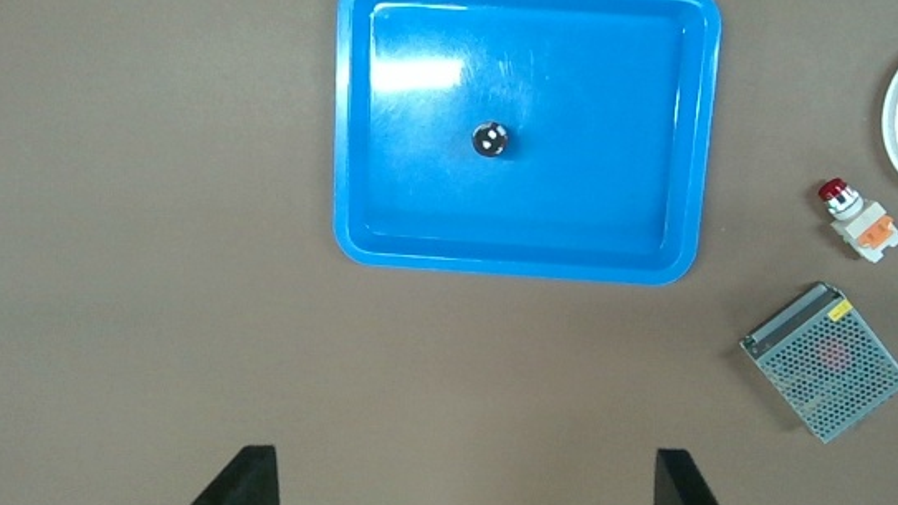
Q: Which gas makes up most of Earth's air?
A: Nitrogen
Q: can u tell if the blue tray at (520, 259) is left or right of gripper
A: right
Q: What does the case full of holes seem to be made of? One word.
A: Metal
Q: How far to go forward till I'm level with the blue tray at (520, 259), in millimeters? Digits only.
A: 436
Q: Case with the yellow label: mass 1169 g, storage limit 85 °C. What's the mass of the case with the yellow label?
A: Its mass is 1169 g.
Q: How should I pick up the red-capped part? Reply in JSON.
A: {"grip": "sides of the white body", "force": "gentle", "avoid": "pressing the red cap"}
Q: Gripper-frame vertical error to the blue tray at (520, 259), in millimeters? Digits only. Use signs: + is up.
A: 8
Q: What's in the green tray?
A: The tray is blue; it holds a small, dark round object.
